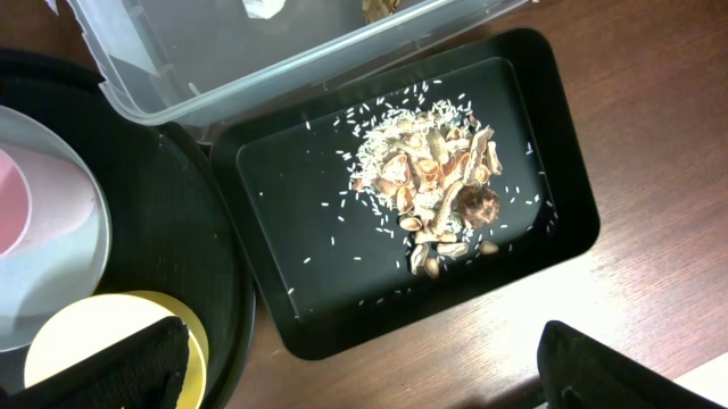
What's the left-right separation from the fingertips to the yellow bowl at 99,319? Use metres. Number only. Use signs: + is left.
0.18
Please say distance from gripper finger tip until the black rectangular tray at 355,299. Use metres. Number only.
0.23
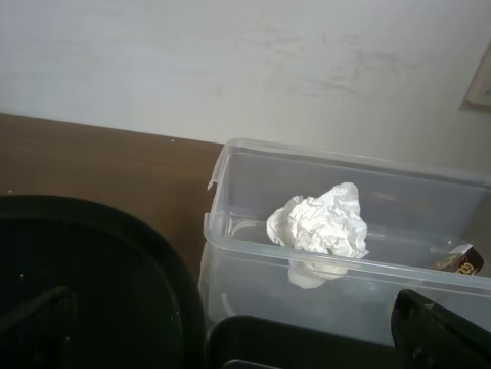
What's the left-right separation from the fingertips to the white tissue? Use metres. Number only. Positive means left.
-0.08
